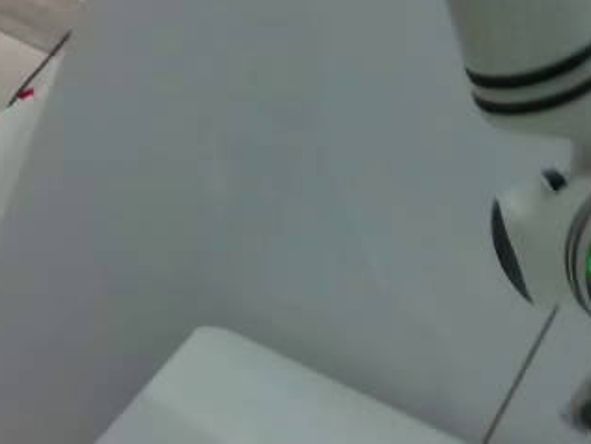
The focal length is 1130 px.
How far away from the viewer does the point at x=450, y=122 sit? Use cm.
It's roughly 72.3 centimetres from the lens.
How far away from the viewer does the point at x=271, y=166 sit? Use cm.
The point at x=271, y=166 sits about 74.7 centimetres away.
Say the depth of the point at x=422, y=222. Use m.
Roughly 0.738 metres.
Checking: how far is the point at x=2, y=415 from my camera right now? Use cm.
Looks like 81.5 centimetres.
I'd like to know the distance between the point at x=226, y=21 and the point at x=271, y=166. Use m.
It's about 0.097 metres.
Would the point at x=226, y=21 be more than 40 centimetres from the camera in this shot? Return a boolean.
True
